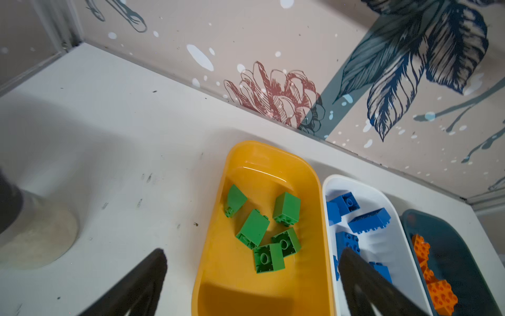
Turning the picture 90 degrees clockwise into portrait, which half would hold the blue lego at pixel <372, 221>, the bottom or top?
bottom
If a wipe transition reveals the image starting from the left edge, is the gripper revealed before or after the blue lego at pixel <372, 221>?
before
